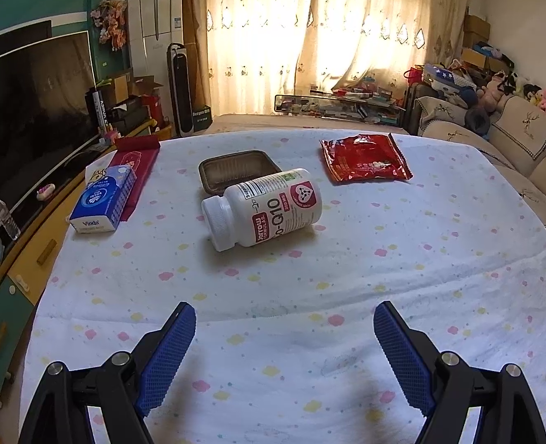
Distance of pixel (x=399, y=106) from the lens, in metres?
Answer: 2.098 meters.
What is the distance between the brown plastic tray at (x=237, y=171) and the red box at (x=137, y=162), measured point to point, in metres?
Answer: 0.128 meters.
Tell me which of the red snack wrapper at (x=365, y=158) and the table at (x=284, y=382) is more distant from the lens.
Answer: The red snack wrapper.
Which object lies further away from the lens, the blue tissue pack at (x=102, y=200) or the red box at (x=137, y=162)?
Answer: The red box.
